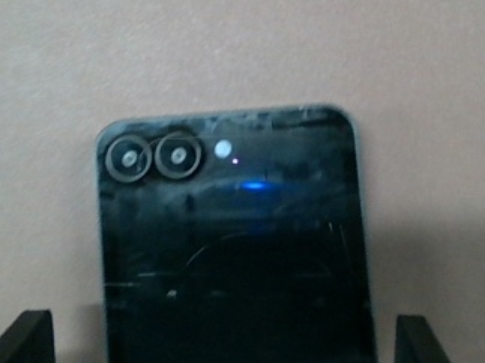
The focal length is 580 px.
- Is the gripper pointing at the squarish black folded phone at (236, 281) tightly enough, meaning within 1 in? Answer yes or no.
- Yes
